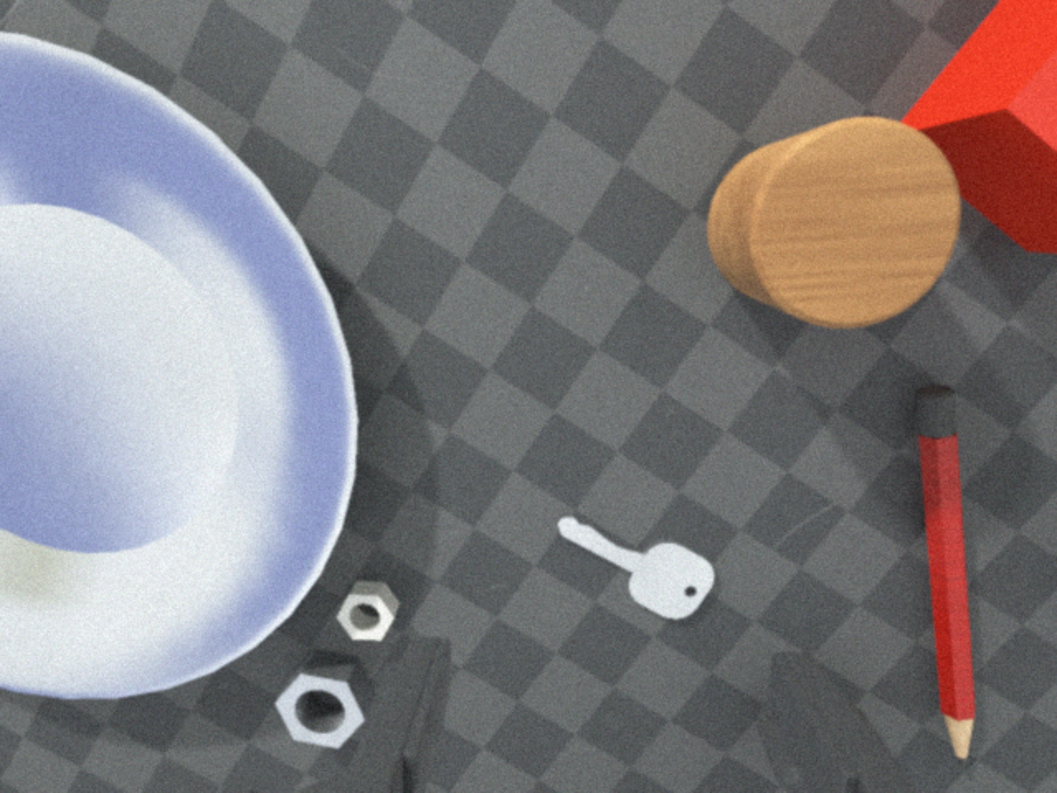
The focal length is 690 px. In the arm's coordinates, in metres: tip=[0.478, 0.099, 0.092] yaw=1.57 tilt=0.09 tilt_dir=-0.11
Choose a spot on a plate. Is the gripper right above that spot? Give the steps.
Plate: at (152, 390)
Where the gripper would land: (593, 519)
Error right in the image ≈ -0.136 m
Error up in the image ≈ 0.038 m
Image right, in the arm's axes = (cos(yaw), sin(yaw)) = (cos(1.57), sin(1.57)) = (0.001, 1.000)
Image up, in the arm's axes = (-sin(yaw), cos(yaw)) = (-1.000, 0.001)
Move = error right × image right + error up × image up = -0.136 × (0.001, 1.000) + 0.038 × (-1.000, 0.001) = (-0.038, -0.136) m
New position = tip + move = (0.478, 0.099) + (-0.038, -0.136) = (0.440, -0.037) m
Length of the move = √((-0.038)² + (-0.136)²) = 0.141 m
Lined up (within 0.02 m)? 0.141 ≥ 0.02, so no
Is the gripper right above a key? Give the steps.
Key: at (651, 569)
Where the gripper would land: (593, 519)
Error right in the image ≈ 0.019 m
Error up in the image ≈ -0.014 m
Image right, in the arm's axes = (cos(yaw), sin(yaw)) = (cos(1.57), sin(1.57)) = (0.001, 1.000)
Image up, in the arm's axes = (-sin(yaw), cos(yaw)) = (-1.000, 0.001)
Move = error right × image right + error up × image up = 0.019 × (0.001, 1.000) + (-0.014) × (-1.000, 0.001) = (0.014, 0.019) m
New position = tip + move = (0.478, 0.099) + (0.014, 0.019) = (0.492, 0.118) m
Length of the move = √(0.014² + 0.019²) = 0.024 m
Lined up (within 0.02 m)? 0.024 ≥ 0.02, so no
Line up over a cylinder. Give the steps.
Cylinder: at (838, 222)
Where the gripper would land: (593, 519)
Error right in the image ≈ 0.045 m
Error up in the image ≈ 0.092 m
Image right, in the arm's axes = (cos(yaw), sin(yaw)) = (cos(1.57), sin(1.57)) = (0.001, 1.000)
Image up, in the arm's axes = (-sin(yaw), cos(yaw)) = (-1.000, 0.001)
Move = error right × image right + error up × image up = 0.045 × (0.001, 1.000) + 0.092 × (-1.000, 0.001) = (-0.092, 0.045) m
New position = tip + move = (0.478, 0.099) + (-0.092, 0.045) = (0.386, 0.144) m
Length of the move = √((-0.092)² + 0.045²) = 0.102 m
Lined up to begin with (within 0.02 m)? 0.102 ≥ 0.02, so no
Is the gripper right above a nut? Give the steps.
Nut: at (362, 622)
Where the gripper would land: (593, 519)
Error right in the image ≈ -0.074 m
Error up in the image ≈ -0.038 m
Image right, in the arm's axes = (cos(yaw), sin(yaw)) = (cos(1.57), sin(1.57)) = (0.001, 1.000)
Image up, in the arm's axes = (-sin(yaw), cos(yaw)) = (-1.000, 0.001)
Move = error right × image right + error up × image up = -0.074 × (0.001, 1.000) + (-0.038) × (-1.000, 0.001) = (0.038, -0.074) m
New position = tip + move = (0.478, 0.099) + (0.038, -0.074) = (0.516, 0.025) m
Length of the move = √(0.038² + (-0.074)²) = 0.083 m
Lined up (within 0.02 m)? 0.083 ≥ 0.02, so no
